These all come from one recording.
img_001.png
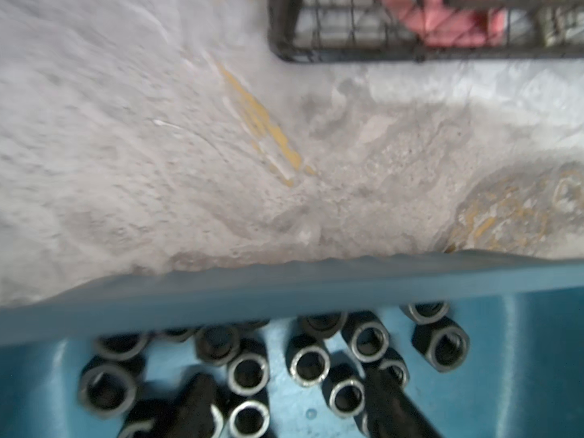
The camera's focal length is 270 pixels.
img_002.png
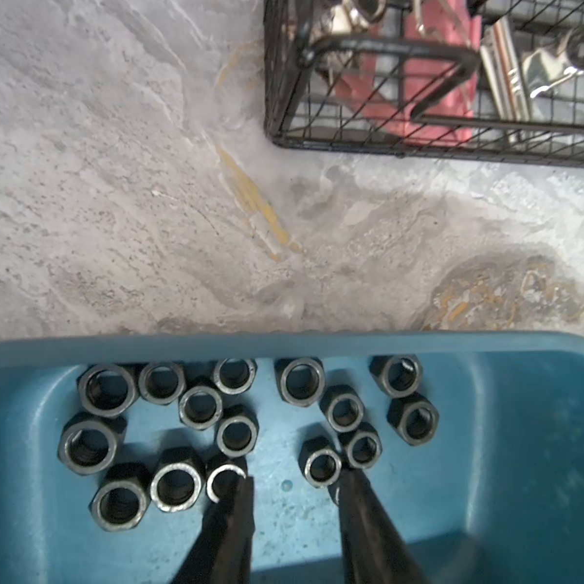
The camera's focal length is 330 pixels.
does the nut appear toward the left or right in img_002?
right
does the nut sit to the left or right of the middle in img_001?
right
